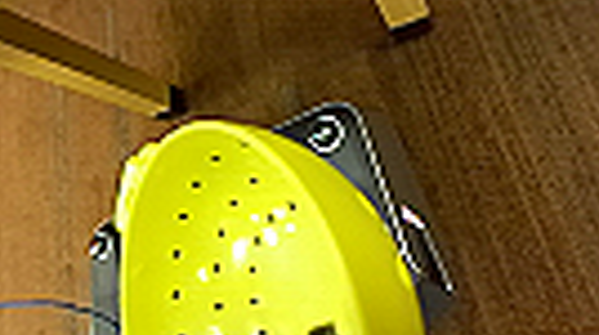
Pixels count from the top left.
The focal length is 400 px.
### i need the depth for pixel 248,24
106.9 cm

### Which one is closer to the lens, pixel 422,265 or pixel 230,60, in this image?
pixel 422,265

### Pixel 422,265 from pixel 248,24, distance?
78.8 cm

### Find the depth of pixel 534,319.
68.1 cm

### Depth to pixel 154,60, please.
124.4 cm

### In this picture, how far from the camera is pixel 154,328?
18.8 cm

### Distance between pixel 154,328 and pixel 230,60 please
97.6 cm

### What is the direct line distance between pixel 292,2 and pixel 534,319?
85.1 cm

